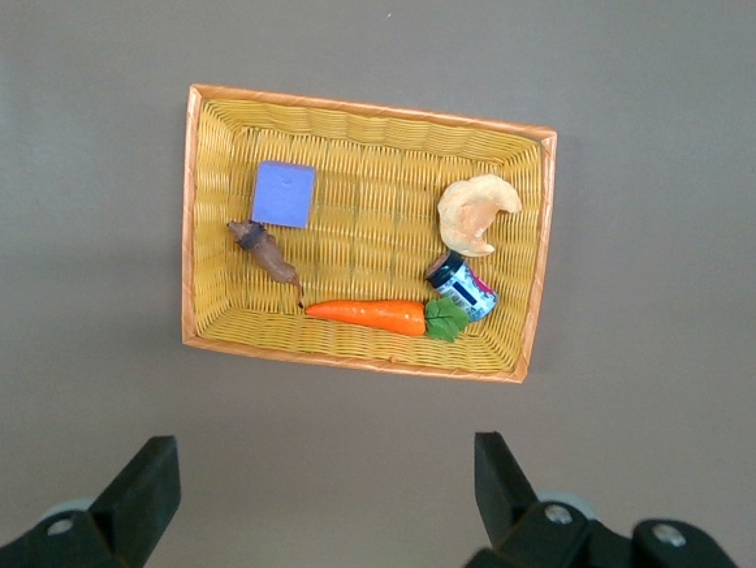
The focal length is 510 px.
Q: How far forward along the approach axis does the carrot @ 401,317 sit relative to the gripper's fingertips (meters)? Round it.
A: 0.42 meters.
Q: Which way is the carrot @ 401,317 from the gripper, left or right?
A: Right.
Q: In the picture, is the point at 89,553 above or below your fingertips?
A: Below.
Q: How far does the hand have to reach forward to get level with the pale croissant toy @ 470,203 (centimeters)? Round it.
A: 40 centimeters.
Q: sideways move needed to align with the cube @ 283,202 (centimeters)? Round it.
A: 7 centimeters left.
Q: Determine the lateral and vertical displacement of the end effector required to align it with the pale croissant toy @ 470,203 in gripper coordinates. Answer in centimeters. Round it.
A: 13 centimeters right, 7 centimeters up.
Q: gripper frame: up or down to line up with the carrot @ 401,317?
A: Down.
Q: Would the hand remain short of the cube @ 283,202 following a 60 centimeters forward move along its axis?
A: No.
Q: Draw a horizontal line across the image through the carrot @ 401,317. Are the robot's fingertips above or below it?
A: Below.
